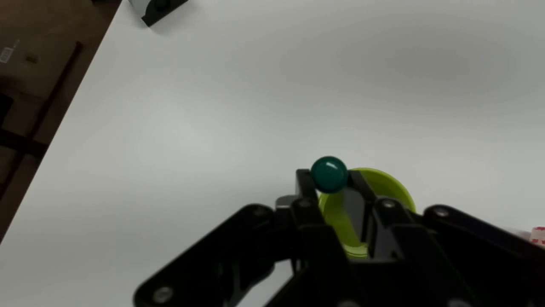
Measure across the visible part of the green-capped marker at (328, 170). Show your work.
True size: about 2.0 cm
Endpoints: (323, 157), (337, 191)
Size in pixels = sqrt((337 - 323)^2 + (191 - 157)^2) = 37 px
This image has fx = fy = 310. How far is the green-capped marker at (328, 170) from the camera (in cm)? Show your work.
Depth = focal length * true size / size in pixels = 310 * 2.0 / 37 = 16.8 cm
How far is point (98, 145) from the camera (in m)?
0.457
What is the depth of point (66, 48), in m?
1.760
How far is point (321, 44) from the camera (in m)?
0.435
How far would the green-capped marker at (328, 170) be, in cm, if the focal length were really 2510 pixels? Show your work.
Depth = focal length * true size / size in pixels = 2510 * 2.0 / 37 = 135.7 cm
